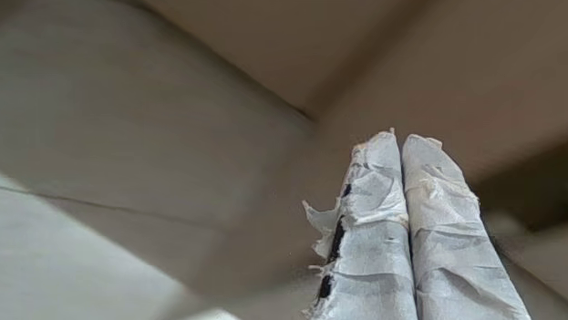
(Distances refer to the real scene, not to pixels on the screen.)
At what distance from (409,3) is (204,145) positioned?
0.43 meters

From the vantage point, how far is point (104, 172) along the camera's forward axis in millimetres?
906

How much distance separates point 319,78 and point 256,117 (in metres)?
0.17

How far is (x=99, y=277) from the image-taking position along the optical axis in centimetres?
86.0

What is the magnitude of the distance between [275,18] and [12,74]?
0.39 metres

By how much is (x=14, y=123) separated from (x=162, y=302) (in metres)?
0.33

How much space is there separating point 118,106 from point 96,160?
0.307 feet

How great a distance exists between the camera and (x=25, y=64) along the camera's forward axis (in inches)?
36.27

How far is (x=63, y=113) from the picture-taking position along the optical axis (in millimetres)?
916

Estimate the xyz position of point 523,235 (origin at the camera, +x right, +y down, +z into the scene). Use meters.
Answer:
(0.407, 0.128, 0.966)

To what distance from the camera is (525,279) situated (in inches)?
42.21

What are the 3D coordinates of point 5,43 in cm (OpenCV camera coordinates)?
(-40.2, -16.8, 92.2)

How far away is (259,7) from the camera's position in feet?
2.74

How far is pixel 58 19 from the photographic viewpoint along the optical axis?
0.96m

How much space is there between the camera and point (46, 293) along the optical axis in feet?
2.74

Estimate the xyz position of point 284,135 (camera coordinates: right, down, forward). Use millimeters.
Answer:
(3, -40, 1016)

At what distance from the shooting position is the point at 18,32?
93.4 cm

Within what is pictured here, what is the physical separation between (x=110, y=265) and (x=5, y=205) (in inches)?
6.35
